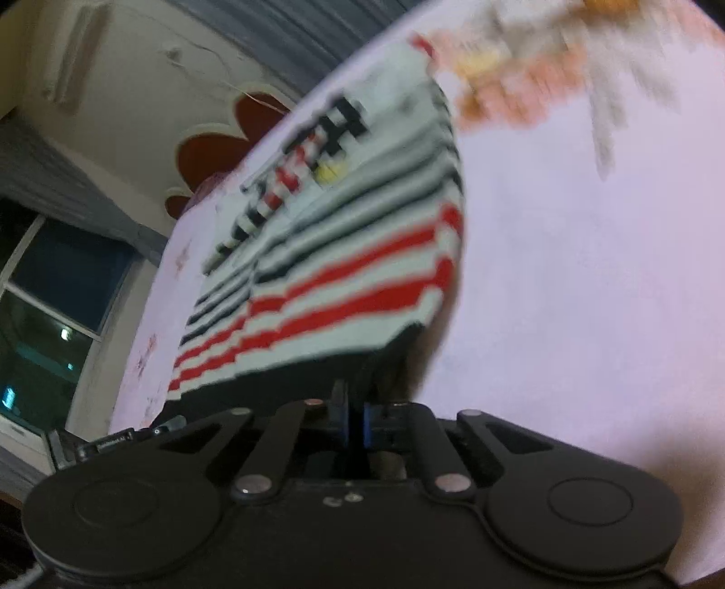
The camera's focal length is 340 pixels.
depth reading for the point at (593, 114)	0.123 m
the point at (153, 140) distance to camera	1.777 m
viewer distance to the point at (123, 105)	1.517 m
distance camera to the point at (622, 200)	0.100 m
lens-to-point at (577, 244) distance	0.109 m
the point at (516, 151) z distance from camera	0.152 m
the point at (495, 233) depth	0.140 m
